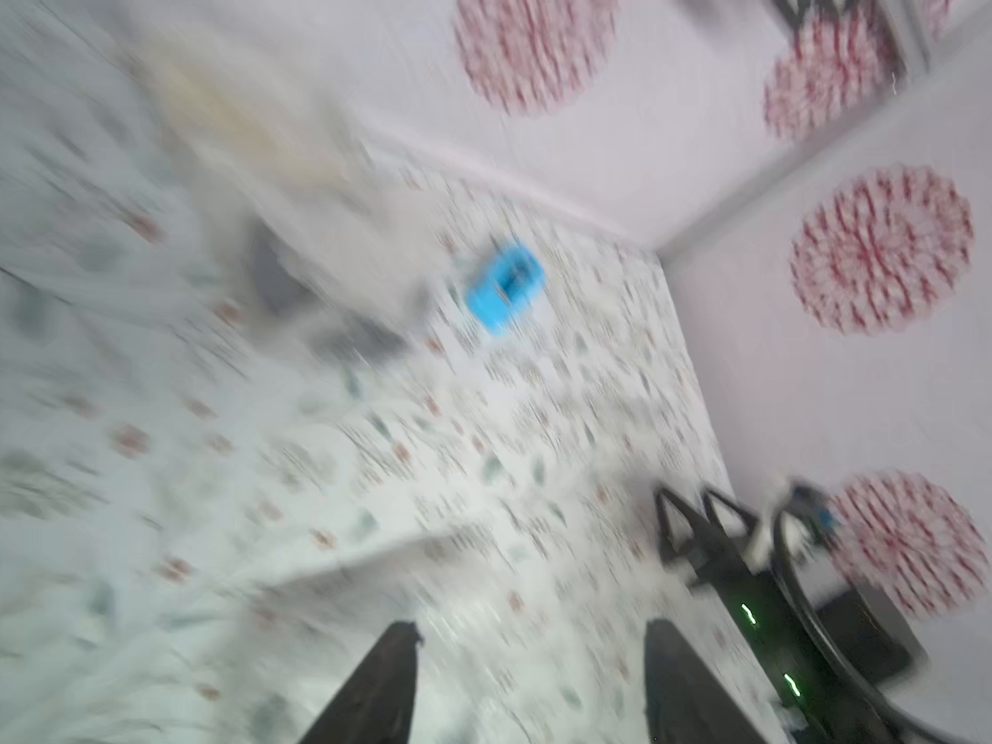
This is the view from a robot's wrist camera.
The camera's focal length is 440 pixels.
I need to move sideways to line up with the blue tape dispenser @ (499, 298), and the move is 5.5 cm left.
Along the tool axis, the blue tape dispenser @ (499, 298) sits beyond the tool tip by 40.2 cm.
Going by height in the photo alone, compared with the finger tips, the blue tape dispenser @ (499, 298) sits higher.
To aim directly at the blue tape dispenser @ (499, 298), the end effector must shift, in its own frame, down.
